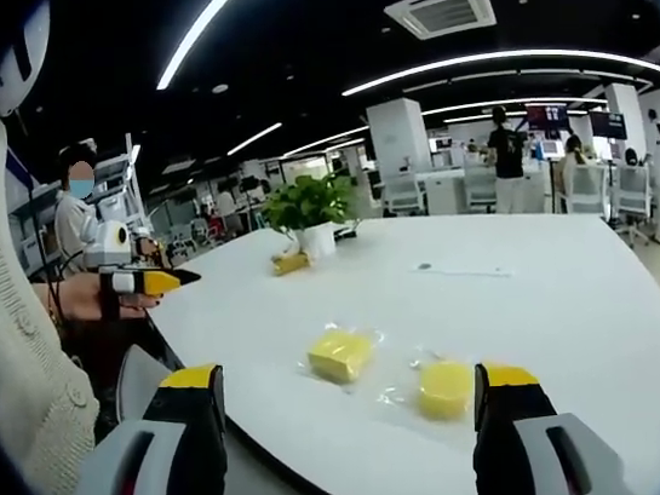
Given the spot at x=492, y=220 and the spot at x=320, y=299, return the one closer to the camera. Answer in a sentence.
The spot at x=320, y=299 is the nearer one.
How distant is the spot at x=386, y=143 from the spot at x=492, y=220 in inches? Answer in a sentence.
I get 199.0 inches.
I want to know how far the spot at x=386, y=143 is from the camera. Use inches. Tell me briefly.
Roughly 212.4 inches.
